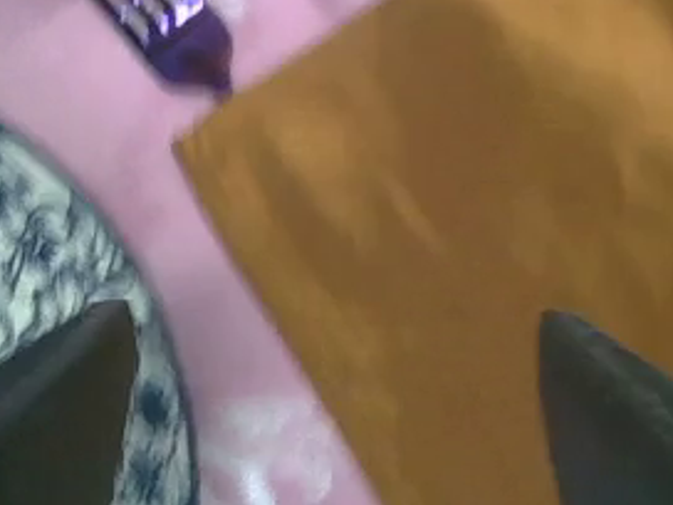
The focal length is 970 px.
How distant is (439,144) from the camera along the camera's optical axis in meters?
0.25

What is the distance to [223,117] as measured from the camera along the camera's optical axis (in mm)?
258

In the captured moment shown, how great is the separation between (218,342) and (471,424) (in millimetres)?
70

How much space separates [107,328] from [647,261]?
15.7cm

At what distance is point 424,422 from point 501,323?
33mm

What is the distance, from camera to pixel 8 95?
0.26 m

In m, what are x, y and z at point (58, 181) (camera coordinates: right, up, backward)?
(-0.069, 0.018, -0.240)

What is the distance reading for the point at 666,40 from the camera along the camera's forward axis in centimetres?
24.5

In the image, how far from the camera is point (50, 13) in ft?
0.85

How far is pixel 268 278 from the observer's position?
0.847 ft

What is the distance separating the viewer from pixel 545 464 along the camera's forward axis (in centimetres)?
25.9

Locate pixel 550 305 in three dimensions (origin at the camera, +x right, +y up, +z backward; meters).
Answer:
(0.056, -0.014, -0.254)

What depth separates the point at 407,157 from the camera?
0.26 metres

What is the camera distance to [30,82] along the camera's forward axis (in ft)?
0.85

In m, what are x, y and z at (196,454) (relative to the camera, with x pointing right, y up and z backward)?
(-0.036, -0.052, -0.256)

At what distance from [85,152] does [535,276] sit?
0.12m

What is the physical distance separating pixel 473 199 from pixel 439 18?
4.8 cm

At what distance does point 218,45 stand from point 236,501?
0.12 m
